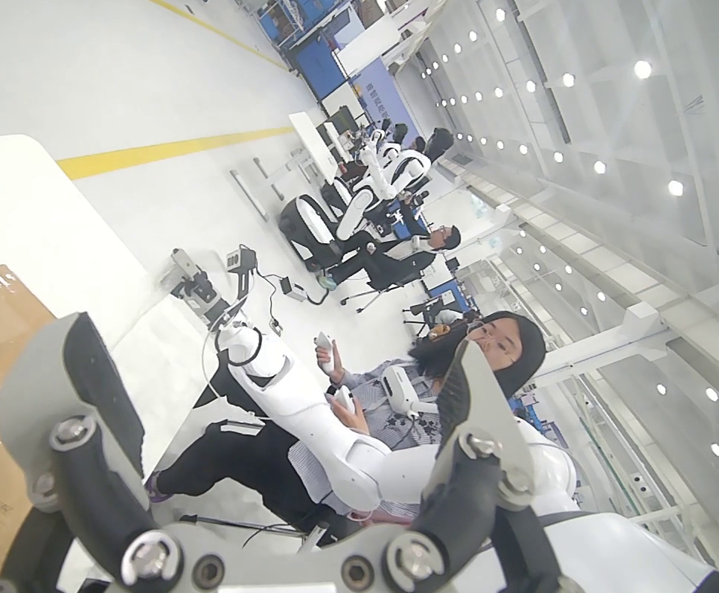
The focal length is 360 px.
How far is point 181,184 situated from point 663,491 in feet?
20.788

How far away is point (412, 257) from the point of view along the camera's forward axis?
3.368 m

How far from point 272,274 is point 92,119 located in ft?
4.663

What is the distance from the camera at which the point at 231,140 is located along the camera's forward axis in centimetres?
308.0

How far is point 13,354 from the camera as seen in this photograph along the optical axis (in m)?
0.267

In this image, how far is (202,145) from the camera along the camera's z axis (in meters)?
2.540

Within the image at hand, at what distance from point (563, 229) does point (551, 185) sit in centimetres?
112.4

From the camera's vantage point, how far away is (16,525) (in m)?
0.214

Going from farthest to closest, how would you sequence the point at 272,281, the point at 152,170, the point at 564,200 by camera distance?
the point at 564,200 → the point at 272,281 → the point at 152,170

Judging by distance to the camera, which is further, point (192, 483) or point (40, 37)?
point (40, 37)

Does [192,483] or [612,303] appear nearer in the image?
[192,483]

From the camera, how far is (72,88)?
156.8cm

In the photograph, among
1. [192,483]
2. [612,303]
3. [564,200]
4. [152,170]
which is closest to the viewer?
[192,483]

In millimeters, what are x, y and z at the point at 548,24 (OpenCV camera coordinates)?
(2850, -4091, 5905)

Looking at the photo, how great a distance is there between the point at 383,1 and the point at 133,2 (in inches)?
221.35

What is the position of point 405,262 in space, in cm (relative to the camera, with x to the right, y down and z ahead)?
(40.4, -30.6, 339.0)

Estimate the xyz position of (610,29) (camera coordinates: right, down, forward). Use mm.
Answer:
(3188, -3378, 4989)

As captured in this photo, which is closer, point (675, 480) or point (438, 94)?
point (675, 480)

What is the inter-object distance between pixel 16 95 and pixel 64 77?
1.313ft

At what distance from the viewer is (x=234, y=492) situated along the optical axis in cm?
134.6

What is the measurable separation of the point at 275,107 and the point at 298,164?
1.298 metres

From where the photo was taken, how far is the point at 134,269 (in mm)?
670

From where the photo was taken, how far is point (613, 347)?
5.388m
